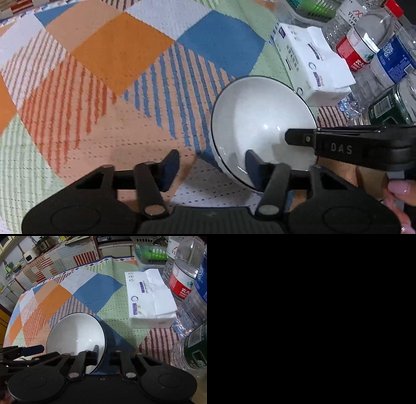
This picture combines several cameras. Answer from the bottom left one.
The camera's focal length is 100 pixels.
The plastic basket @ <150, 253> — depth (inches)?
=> ~6.7 in
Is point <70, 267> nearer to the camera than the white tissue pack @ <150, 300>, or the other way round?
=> the white tissue pack @ <150, 300>
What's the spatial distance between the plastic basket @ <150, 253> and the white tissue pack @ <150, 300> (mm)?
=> ~148 mm
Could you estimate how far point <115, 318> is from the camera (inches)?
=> ~8.5 in
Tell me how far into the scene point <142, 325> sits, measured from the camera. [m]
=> ~0.178 m
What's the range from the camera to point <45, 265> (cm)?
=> ~89.7 cm
